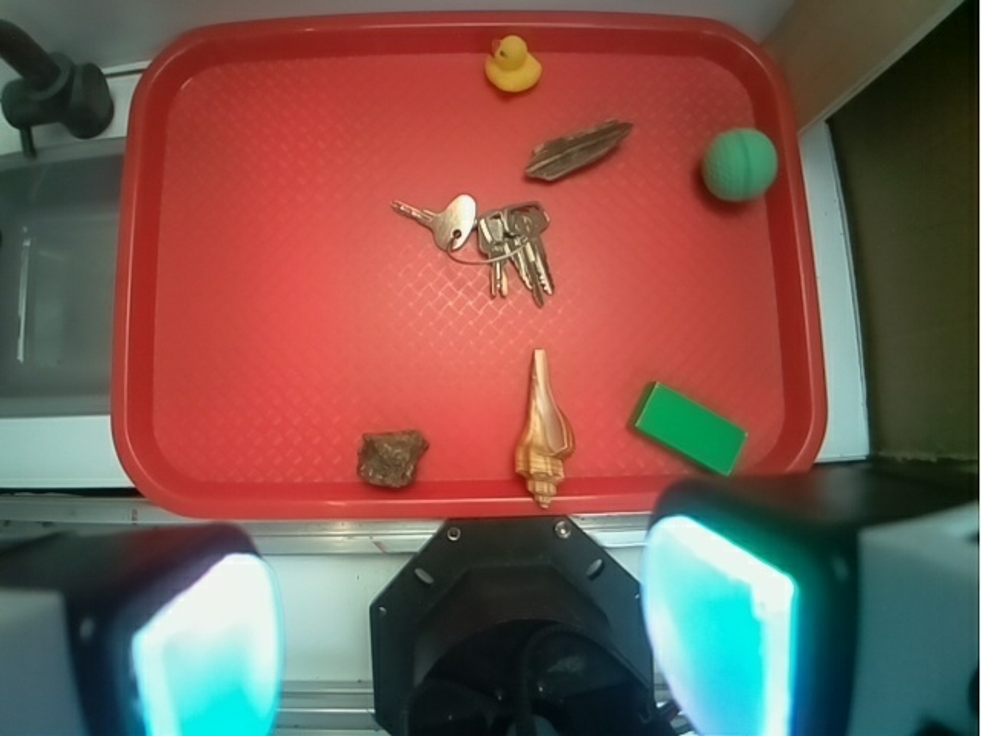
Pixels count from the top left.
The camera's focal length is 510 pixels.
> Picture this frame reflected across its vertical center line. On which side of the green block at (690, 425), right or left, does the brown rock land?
right
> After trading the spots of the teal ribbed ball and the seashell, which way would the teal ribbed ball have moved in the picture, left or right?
left
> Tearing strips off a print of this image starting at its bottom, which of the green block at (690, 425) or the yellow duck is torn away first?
the green block
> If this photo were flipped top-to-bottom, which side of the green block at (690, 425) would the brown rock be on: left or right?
left
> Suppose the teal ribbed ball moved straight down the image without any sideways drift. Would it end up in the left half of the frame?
no
